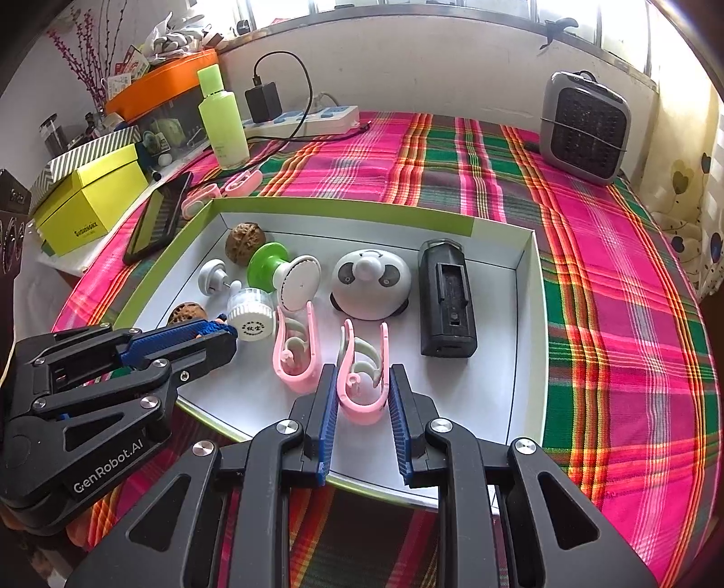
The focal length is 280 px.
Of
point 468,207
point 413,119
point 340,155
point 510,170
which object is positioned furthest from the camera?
point 413,119

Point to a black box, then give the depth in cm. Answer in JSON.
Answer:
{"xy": [446, 303], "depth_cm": 12.9}

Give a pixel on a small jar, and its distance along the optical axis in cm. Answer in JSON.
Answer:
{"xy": [251, 311], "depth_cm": 13.5}

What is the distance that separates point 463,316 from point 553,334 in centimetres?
6.7

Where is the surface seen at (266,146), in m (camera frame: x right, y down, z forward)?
(-0.140, -0.233, 0.350)

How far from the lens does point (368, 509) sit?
9.8cm

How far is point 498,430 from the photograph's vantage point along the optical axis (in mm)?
109

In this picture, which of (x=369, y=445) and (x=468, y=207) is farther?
(x=468, y=207)

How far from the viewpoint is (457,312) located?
0.127 meters

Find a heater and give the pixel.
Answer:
(583, 126)

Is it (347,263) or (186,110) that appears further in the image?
(186,110)

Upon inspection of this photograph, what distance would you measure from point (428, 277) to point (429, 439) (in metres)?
0.087

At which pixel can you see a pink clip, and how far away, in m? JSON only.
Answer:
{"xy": [362, 398], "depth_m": 0.113}

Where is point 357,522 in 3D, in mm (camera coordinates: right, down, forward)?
(-1, 97, 94)

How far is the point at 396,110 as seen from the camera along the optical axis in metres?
0.445

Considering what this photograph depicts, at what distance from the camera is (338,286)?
15.2 cm

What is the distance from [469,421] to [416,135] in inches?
13.56

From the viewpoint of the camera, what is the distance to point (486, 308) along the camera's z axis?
0.149 metres

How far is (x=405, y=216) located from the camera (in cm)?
16.0

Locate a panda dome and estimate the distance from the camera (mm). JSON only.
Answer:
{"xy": [371, 284], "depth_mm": 146}

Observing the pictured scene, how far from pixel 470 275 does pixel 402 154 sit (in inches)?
7.45

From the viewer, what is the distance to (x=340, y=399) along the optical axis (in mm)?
103
